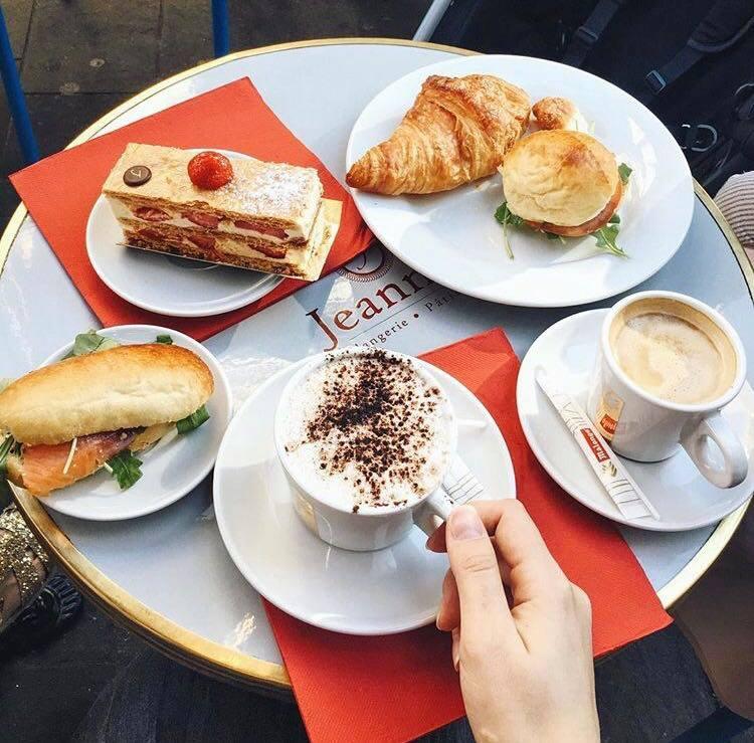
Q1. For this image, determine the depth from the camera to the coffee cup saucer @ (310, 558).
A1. 58.5 cm

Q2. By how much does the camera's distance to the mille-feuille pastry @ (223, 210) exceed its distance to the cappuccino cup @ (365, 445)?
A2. 12.0 cm

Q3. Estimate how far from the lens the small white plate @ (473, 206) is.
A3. 75.5 cm

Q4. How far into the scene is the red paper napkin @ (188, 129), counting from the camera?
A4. 77.9 cm

